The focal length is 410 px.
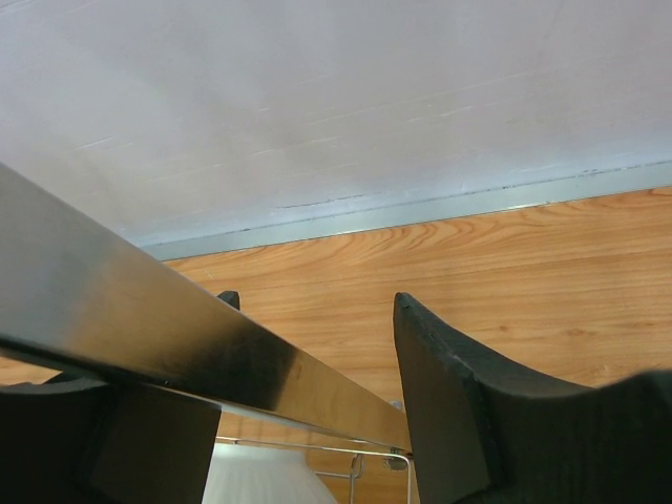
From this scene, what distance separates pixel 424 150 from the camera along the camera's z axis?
1.035 ft

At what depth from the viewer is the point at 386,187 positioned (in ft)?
1.179

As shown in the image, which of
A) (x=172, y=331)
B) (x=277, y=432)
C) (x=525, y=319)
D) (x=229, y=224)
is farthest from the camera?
(x=229, y=224)

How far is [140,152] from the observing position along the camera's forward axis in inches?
12.81

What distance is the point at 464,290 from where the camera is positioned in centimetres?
30.8

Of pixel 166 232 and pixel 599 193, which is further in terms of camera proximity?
pixel 166 232

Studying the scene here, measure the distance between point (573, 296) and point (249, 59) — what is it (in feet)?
0.869

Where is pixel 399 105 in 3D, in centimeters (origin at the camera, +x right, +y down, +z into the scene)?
(4.5, -9.7, 27.6)

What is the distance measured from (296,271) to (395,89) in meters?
0.176

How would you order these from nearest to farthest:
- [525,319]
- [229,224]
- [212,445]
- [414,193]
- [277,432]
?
[212,445], [525,319], [277,432], [414,193], [229,224]

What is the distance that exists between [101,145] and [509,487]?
35.2cm

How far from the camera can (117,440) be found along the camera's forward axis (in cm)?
6.5

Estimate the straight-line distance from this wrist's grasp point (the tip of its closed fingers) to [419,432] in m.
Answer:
0.058

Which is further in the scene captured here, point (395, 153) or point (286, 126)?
point (395, 153)

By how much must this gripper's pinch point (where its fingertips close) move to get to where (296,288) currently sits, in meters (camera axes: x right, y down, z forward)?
(-0.025, 0.015, 0.210)

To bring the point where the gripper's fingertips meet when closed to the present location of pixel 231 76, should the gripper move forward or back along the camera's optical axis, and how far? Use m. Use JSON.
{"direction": "forward", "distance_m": 0.108}

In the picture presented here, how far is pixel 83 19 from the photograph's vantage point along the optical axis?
22.5 cm

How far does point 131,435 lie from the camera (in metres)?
0.070

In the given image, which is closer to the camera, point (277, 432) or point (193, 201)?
point (277, 432)

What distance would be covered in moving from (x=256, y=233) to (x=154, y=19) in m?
0.219

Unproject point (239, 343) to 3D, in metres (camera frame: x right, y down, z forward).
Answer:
(-0.018, 0.019, 0.080)

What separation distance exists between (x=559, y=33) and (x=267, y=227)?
0.935 feet

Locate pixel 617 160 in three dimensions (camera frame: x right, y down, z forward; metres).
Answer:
(0.221, -0.069, 0.314)

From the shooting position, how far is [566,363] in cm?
26.4

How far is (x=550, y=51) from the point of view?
235 millimetres

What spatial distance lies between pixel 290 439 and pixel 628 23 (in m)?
0.337

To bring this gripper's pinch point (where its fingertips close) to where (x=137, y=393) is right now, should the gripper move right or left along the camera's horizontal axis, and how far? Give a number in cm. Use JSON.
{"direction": "left", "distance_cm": 2.9}
